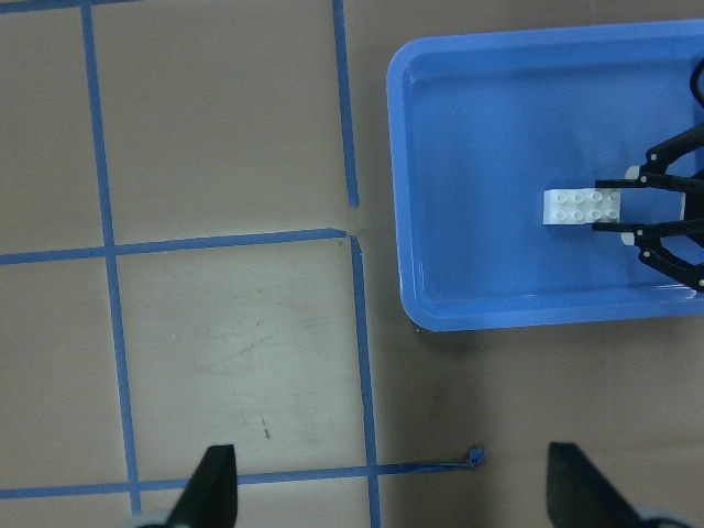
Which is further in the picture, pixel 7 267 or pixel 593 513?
pixel 7 267

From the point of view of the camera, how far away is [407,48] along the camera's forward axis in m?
0.46

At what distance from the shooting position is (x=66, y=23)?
0.49 metres

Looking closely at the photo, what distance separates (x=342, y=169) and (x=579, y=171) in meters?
0.23

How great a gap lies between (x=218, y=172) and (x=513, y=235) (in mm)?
295

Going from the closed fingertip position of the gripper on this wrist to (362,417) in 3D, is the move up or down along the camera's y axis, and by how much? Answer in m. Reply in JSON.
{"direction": "down", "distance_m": 0.096}

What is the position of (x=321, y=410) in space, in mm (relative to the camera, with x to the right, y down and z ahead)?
(-35, 148, 510)

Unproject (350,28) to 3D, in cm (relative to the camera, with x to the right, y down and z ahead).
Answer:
(-0.6, -22.7, 49.0)

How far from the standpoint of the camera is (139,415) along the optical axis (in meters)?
0.51

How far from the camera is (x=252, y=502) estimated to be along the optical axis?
0.52 m

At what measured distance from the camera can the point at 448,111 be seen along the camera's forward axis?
0.49m

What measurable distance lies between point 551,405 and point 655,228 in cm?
19.7

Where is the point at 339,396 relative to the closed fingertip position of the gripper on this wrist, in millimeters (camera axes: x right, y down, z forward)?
(-29, 75, 349)

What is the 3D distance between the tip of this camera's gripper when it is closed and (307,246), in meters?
0.35

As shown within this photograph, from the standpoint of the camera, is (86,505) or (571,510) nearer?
(571,510)

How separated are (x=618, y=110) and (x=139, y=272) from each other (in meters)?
0.49

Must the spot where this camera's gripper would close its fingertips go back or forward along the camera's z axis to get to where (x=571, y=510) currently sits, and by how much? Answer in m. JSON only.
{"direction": "back", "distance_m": 0.031}

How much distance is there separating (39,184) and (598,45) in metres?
0.55

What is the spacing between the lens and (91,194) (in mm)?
503

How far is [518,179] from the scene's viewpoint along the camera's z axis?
0.49m

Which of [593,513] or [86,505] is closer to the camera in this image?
[593,513]

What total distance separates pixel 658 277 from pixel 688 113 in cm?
16.0

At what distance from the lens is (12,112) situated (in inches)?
19.68

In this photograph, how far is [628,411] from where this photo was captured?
50.5cm

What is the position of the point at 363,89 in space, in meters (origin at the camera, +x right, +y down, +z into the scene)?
(0.007, -0.168, 0.493)
